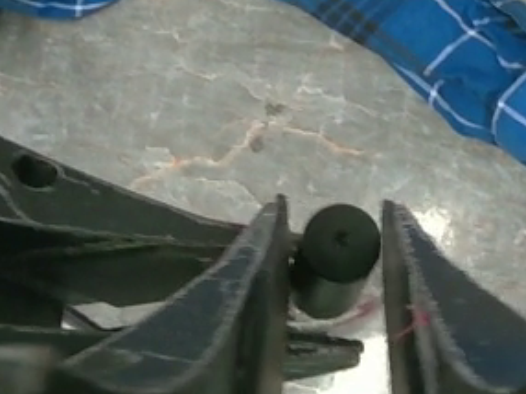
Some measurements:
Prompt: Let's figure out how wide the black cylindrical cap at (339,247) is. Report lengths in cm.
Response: 1.3

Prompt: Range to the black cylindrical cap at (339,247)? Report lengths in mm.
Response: 126

